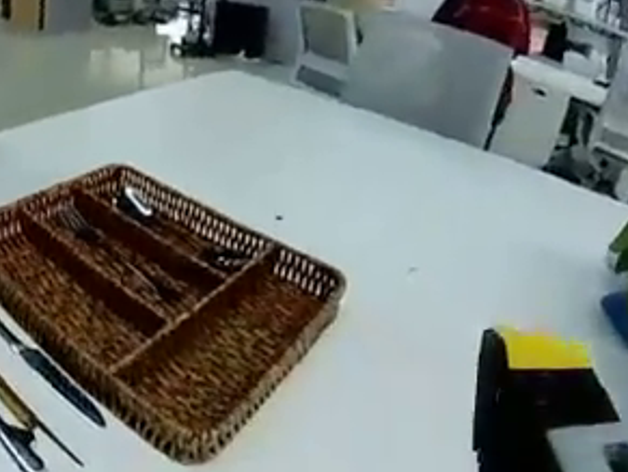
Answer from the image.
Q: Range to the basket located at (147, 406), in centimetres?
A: 30.1 cm
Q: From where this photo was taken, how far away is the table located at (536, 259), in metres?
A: 0.687 m
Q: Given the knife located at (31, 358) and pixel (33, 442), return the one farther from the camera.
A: the knife located at (31, 358)
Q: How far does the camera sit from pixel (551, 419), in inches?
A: 3.1 in
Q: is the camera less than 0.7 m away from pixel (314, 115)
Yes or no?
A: no
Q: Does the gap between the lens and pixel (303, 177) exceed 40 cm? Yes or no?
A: yes
